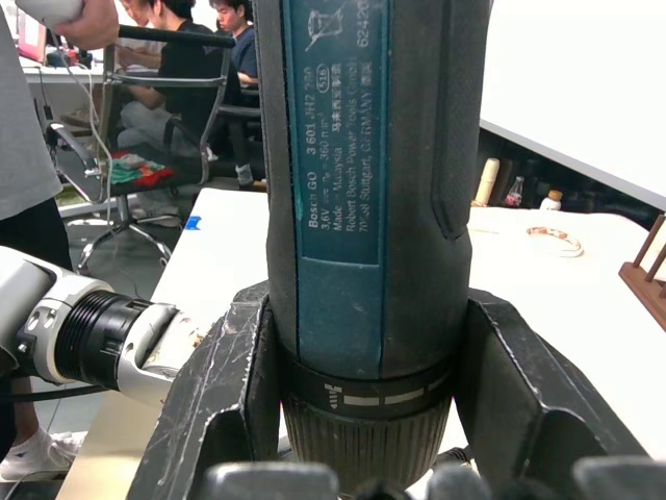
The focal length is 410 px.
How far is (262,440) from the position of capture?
0.063 m

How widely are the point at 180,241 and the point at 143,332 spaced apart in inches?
11.82

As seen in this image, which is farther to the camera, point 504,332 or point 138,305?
point 138,305

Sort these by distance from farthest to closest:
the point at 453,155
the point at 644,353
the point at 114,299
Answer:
the point at 644,353 → the point at 114,299 → the point at 453,155

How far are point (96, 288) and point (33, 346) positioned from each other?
0.147 feet

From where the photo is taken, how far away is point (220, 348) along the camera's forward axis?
0.066m

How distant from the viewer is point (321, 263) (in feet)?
0.209

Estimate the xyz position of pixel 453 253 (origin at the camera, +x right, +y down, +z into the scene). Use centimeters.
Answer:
(1.9, 0.1, 6.6)

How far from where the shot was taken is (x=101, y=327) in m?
0.231

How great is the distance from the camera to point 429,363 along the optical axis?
0.071m

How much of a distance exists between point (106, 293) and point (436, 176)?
0.252m

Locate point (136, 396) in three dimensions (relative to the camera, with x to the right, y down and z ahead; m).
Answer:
(-0.112, 0.084, 0.231)

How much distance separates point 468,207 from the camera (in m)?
0.066

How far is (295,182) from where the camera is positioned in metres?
0.061

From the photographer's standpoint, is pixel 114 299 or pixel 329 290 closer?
pixel 329 290

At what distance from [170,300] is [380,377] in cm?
38.1

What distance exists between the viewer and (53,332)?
0.227 meters
